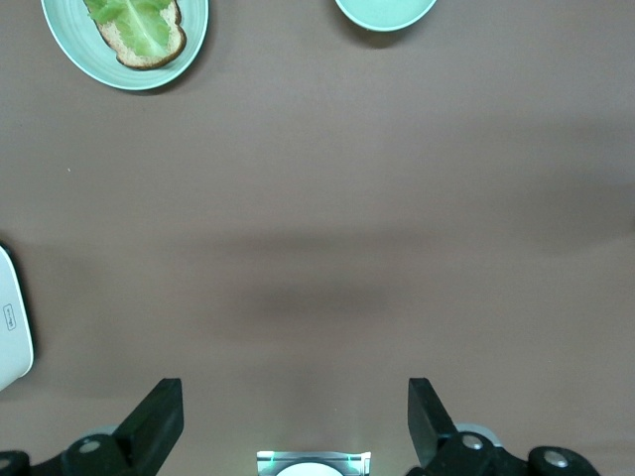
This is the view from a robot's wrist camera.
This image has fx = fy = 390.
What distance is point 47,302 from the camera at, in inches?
About 23.1 inches.
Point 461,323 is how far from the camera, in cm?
About 59.6 centimeters.
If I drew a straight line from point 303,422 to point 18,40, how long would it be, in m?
About 0.685 meters.
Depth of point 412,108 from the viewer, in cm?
About 51.4 centimeters.
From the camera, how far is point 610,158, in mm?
About 531 millimeters.
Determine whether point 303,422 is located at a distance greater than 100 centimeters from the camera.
No.
